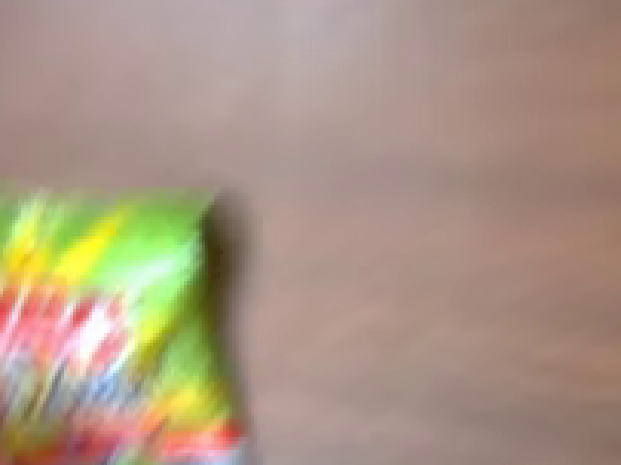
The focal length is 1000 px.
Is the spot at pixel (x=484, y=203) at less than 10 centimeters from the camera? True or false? False
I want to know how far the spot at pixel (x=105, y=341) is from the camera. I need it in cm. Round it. 30 centimeters
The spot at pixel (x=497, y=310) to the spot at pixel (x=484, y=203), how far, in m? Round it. 0.03 meters
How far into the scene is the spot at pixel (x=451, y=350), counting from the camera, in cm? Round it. 27 centimeters
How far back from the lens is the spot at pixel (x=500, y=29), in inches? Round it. 10 inches
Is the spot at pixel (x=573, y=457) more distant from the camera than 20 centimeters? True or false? True
